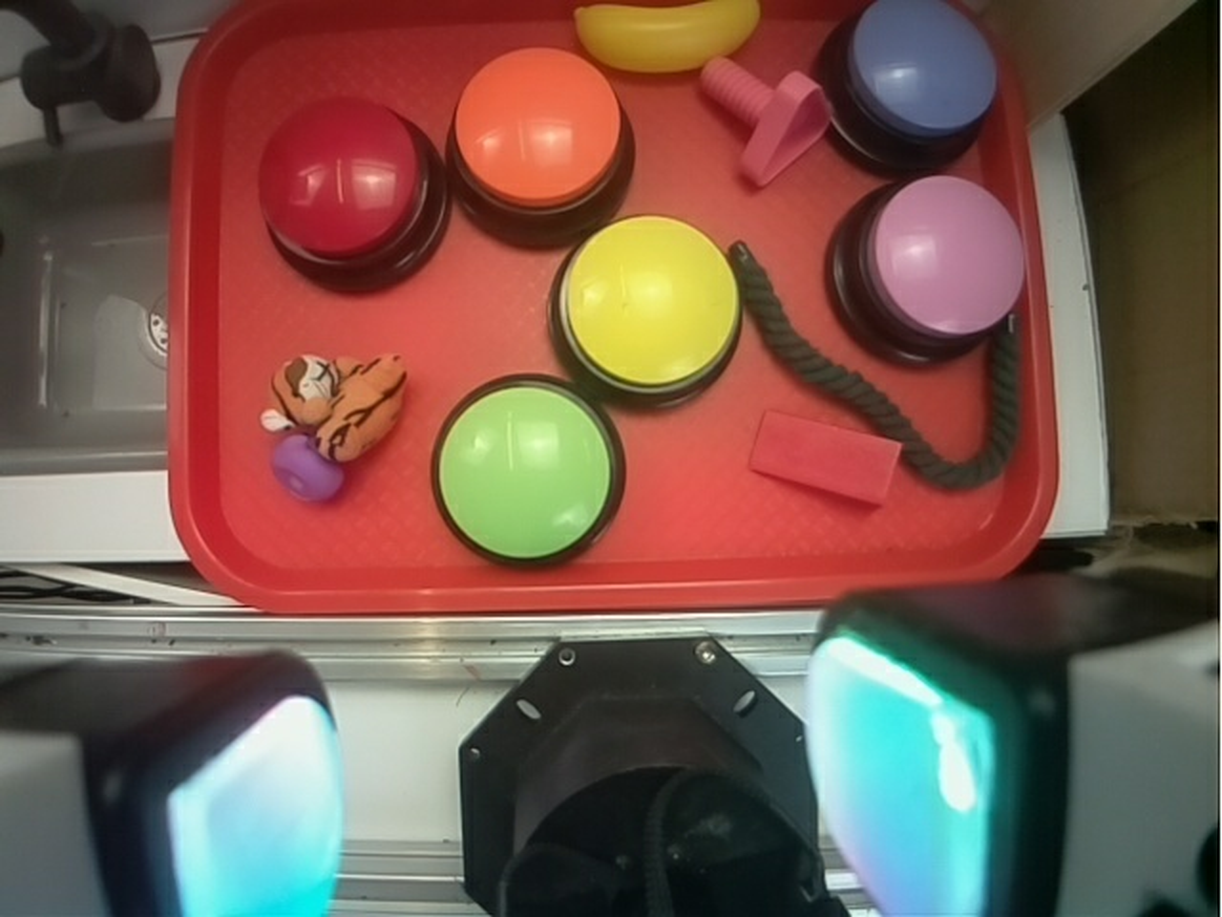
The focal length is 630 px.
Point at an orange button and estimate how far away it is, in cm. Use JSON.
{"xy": [539, 128], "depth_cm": 25.6}
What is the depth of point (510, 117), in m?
0.26
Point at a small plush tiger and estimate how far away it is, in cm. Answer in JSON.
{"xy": [346, 396], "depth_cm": 26.5}
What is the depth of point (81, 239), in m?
0.33
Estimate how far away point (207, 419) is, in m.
0.28
